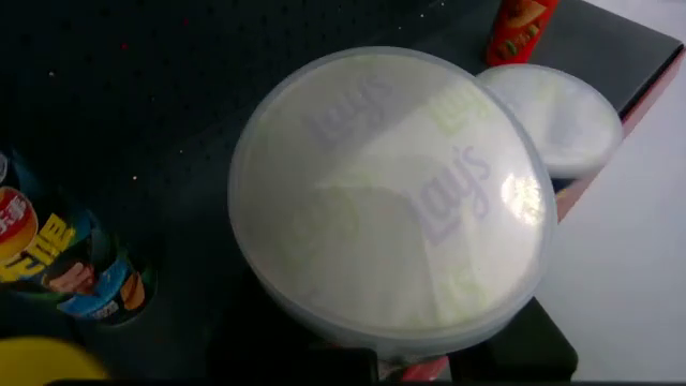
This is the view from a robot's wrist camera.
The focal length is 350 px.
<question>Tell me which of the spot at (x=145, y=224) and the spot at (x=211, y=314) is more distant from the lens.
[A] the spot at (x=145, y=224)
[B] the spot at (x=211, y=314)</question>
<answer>[A] the spot at (x=145, y=224)</answer>
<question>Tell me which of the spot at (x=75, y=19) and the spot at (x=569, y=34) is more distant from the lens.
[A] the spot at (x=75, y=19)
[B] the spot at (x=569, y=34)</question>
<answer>[B] the spot at (x=569, y=34)</answer>
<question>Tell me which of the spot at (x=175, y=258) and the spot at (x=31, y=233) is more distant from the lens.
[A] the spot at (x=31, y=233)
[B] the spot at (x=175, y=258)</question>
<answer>[B] the spot at (x=175, y=258)</answer>
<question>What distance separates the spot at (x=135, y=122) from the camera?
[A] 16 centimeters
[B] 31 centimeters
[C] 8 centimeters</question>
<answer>[B] 31 centimeters</answer>
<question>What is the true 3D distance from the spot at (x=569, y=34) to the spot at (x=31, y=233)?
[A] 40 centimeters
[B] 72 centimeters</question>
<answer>[B] 72 centimeters</answer>
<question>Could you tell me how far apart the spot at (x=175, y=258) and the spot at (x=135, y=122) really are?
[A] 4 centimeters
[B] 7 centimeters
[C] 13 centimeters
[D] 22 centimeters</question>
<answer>[C] 13 centimeters</answer>
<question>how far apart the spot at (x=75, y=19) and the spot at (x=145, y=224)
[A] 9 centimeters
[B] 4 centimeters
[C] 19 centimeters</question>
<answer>[C] 19 centimeters</answer>
